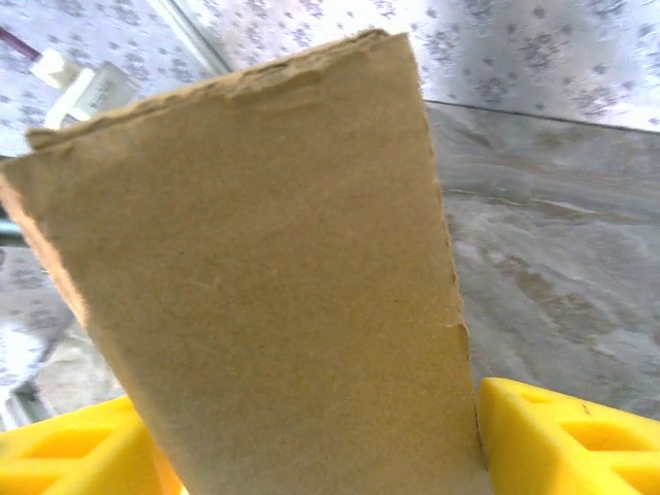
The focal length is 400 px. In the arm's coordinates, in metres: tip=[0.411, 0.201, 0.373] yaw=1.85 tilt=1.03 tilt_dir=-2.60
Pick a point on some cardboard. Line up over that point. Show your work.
Cardboard: pixel (239, 231)
Going straight down, the gripper lands at: (335, 400)
Gap right in the image: about 0.011 m (as if seen from straight overhead; perspective puts the point's pixel left of the landing spot)
Gap up in the image: about 0.012 m
Image right, in the arm's axes = (cos(yaw), sin(yaw)) = (cos(1.85), sin(1.85)) = (-0.276, 0.961)
Image up, in the arm's axes = (-sin(yaw), cos(yaw)) = (-0.961, -0.276)
Move = gap right * image right + gap up * image up = 0.011 * (-0.276, 0.961) + 0.012 * (-0.961, -0.276) = (-0.015, 0.007) m
Target = tip + move = (0.411, 0.201) + (-0.015, 0.007) = (0.396, 0.208) m
Length of the move = sqrt((-0.015)^2 + 0.007^2) = 0.017 m
Lined up before the move (within 0.02 m)? 0.017 < 0.02, so yes
